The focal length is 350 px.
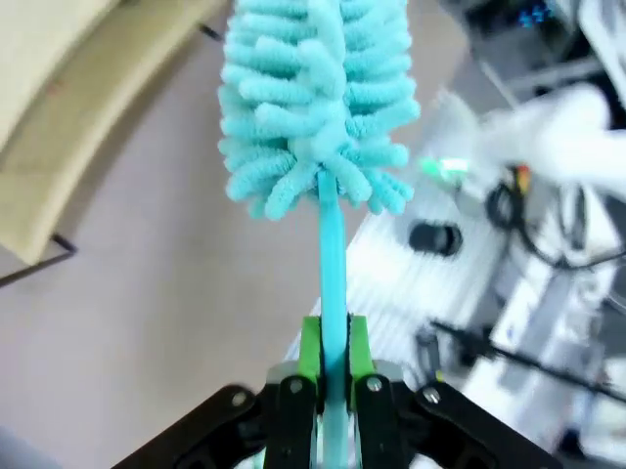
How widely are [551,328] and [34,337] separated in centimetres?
124.4

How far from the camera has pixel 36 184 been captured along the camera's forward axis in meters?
0.291

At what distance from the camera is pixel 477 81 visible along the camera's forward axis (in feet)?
5.693

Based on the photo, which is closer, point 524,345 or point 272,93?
point 272,93

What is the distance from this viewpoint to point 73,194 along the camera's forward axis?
44.0 cm

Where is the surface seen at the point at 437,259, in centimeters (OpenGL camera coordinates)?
(30.6, -4.9, -84.3)

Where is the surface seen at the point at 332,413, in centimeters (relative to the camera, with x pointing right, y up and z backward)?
(0.7, -6.7, -12.6)

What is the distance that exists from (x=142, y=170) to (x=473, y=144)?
0.637m

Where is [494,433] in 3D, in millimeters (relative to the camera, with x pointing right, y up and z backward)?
(49, -53, -78)

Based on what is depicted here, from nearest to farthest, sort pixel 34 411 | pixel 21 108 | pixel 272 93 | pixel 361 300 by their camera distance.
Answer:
pixel 272 93 → pixel 21 108 → pixel 34 411 → pixel 361 300

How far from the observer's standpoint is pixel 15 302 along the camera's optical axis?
41.2cm

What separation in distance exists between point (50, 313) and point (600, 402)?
195.7 centimetres

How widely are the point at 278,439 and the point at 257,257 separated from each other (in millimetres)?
470

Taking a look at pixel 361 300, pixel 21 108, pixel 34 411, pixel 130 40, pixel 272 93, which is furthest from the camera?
pixel 361 300

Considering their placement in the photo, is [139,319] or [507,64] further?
[507,64]

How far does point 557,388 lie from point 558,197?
1.810 ft

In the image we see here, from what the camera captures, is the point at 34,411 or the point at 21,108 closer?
the point at 21,108

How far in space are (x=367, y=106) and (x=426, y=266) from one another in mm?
752

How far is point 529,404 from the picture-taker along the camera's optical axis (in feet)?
2.831

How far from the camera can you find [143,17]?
0.308 metres

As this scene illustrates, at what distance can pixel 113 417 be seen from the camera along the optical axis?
48.3cm

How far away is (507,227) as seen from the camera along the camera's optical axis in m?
0.902

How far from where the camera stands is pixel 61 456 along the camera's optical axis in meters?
0.446
